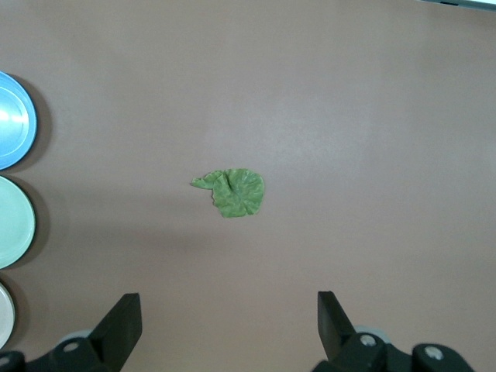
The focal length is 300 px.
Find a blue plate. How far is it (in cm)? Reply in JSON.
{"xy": [14, 119], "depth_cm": 58.5}
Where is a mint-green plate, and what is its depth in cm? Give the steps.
Pixel: (14, 223)
Edges: (18, 186), (18, 260)
Apparent size = 260 - 186 = 74 px
Real size ~ 14.7 cm
Depth = focal length * real size / apparent size = 300 * 14.7 / 74 = 59.6 cm
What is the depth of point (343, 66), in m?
0.611
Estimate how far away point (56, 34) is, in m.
0.583
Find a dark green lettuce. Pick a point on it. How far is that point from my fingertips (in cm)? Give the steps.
Where the fingertips would meet: pixel (229, 296), depth ~ 16.4 cm
Dark green lettuce: pixel (236, 192), depth ~ 62.3 cm
Forward = object depth - fingertip depth = 62.3 - 16.4 = 45.9 cm
Right of the fingertips ~ -1.6 cm
Down from the fingertips ~ -4.9 cm
Total distance = sqrt(forward**2 + right**2 + down**2) = sqrt(45.9**2 + (-1.6)**2 + (-4.9)**2) = 46.2 cm
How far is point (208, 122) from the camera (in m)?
0.610
